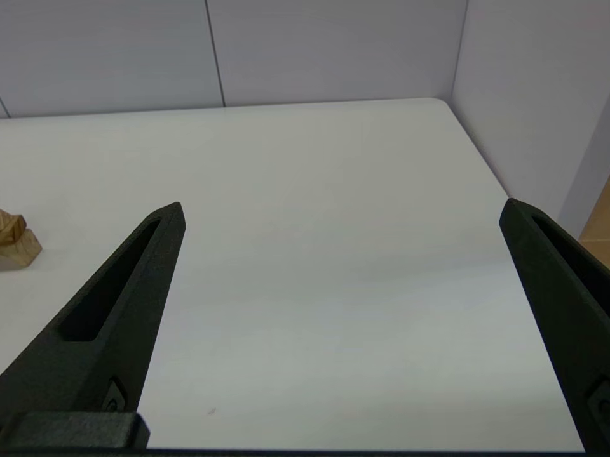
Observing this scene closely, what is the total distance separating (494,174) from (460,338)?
0.897ft

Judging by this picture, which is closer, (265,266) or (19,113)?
(265,266)

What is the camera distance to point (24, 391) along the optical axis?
0.219 feet

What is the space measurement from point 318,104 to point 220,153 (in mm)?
203

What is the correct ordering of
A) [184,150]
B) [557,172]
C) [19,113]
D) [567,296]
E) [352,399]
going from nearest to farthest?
1. [567,296]
2. [352,399]
3. [557,172]
4. [184,150]
5. [19,113]

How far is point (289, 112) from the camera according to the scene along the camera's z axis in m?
0.67

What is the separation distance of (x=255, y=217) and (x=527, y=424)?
1.016 ft

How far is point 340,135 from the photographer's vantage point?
598mm

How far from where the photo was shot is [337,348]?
318mm

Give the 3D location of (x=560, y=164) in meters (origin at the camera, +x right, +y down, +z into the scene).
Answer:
(0.233, -0.058, 0.373)

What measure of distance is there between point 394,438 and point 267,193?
1.005 feet

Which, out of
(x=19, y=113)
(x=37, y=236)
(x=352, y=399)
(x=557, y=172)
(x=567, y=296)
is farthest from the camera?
(x=19, y=113)

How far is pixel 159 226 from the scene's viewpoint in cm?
11.2

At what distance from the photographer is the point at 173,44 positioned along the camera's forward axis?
615mm

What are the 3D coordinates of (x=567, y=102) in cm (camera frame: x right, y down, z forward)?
(23.2, -11.1, 36.2)

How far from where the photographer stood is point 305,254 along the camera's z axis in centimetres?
40.5

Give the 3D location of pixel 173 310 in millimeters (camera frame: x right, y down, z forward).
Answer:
(-115, 72, 357)

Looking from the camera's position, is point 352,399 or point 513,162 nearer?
point 352,399

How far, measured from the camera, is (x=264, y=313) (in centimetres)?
35.0

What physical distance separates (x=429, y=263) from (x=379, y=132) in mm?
275

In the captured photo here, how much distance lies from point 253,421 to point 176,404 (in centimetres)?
5.8

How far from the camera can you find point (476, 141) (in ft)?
1.87
